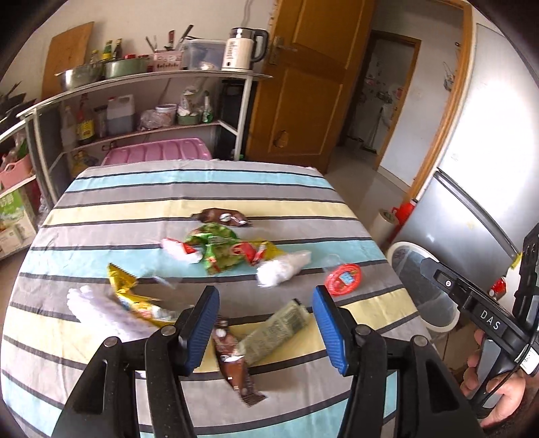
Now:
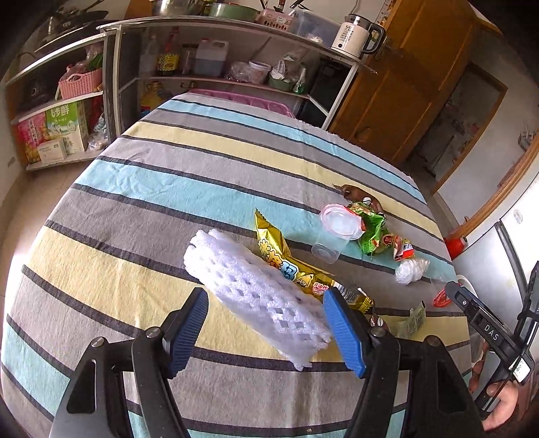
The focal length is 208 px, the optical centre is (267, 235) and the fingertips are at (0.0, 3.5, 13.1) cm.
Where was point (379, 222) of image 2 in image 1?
[209, 240]
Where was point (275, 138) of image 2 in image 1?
[148, 189]
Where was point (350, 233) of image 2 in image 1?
[191, 258]
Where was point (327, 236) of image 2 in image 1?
[178, 265]
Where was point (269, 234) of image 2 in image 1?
[113, 280]
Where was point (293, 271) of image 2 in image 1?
[128, 303]
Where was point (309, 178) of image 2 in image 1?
[170, 216]
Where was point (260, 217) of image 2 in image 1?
[113, 268]
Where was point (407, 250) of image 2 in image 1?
[261, 253]
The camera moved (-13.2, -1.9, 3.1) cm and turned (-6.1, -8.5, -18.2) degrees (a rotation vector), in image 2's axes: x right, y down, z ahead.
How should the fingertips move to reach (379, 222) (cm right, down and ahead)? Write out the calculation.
Same point in image 1: (209, 240)
Lens distortion: too large to triangulate
Depth by eye ≈ 18.1 cm
Right of the camera ≈ 11.0 cm
Down from the camera ≈ -1.2 cm
From the fingertips = (right, down, depth) − fingertips = (11.0, -1.2, 18.1) − (0.0, 3.5, 13.1) = (11.0, -4.7, 5.0) cm
Between the fingers? no
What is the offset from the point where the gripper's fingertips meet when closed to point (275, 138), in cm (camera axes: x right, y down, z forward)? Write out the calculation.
Same point in image 1: (148, 189)
Lens distortion: too large to triangulate
Depth by eye ≈ 29.4 cm
Right of the camera ≈ 1.2 cm
Down from the camera ≈ -14.9 cm
From the fingertips = (right, down, depth) − fingertips = (1.2, -14.9, 29.4) − (0.0, 3.5, 13.1) = (1.2, -18.4, 16.3) cm
Between the fingers? no
